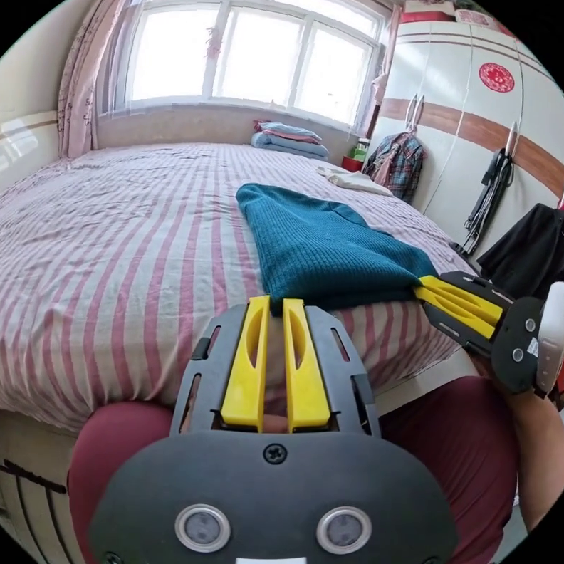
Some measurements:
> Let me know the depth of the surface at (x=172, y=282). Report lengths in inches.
About 11.2 inches from the camera.
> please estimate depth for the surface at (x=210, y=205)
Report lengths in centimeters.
The camera is 55.7 centimeters from the surface at (x=210, y=205).
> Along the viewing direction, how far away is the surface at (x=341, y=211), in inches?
The depth is 23.0 inches.
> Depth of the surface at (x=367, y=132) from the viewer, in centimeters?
280.3 centimeters, roughly.
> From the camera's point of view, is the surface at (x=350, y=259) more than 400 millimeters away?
No
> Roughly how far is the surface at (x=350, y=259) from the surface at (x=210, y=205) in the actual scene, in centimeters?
Looks like 45.6 centimeters.
